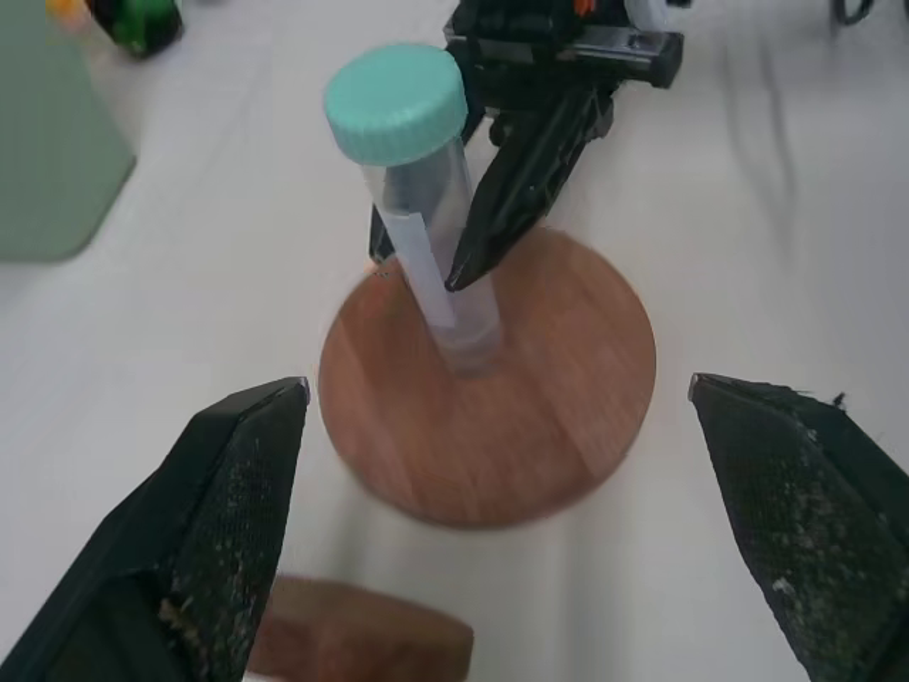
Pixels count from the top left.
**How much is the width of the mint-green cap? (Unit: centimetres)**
3.2 cm

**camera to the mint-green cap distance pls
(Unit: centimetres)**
12.6 cm

